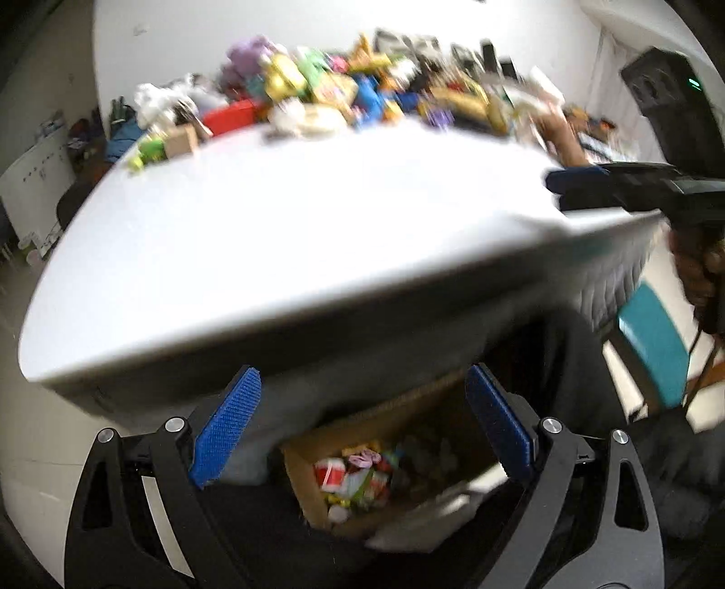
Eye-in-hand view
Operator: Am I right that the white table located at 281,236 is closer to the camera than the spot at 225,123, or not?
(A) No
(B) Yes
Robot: (B)
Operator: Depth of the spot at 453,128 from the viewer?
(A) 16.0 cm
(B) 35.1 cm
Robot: (B)
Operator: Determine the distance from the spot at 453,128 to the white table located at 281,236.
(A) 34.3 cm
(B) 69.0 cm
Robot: (A)
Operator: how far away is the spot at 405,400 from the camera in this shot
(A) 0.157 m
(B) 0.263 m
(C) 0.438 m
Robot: (C)
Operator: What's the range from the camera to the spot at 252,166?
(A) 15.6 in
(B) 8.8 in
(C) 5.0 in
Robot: (B)
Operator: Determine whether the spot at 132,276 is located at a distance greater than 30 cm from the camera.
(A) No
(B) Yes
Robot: (A)
